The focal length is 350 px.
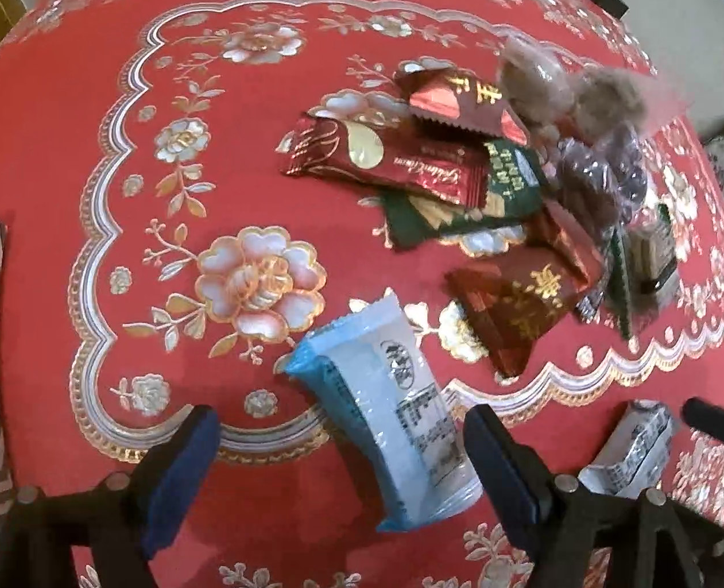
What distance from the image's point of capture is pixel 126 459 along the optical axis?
0.339 ft

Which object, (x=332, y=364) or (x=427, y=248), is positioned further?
(x=427, y=248)

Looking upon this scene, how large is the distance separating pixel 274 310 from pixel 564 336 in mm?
134

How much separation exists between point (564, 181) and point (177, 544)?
0.744ft

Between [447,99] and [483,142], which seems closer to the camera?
[447,99]

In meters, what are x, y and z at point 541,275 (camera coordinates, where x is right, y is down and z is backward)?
(0.067, -0.008, -0.120)

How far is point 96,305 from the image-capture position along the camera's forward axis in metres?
0.114

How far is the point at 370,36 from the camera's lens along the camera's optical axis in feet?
0.576

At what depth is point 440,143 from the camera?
13.6cm

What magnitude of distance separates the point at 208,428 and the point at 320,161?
110 mm

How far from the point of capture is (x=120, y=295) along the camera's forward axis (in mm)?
117

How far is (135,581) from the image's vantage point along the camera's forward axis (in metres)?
0.036

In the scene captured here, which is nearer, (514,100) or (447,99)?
(447,99)

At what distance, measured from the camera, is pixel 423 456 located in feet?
0.337

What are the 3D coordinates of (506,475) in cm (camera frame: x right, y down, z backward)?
(3.9, 4.7, -7.9)

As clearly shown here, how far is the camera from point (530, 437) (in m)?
0.136

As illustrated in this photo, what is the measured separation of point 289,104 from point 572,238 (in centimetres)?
14.0

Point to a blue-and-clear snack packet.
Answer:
(386,423)
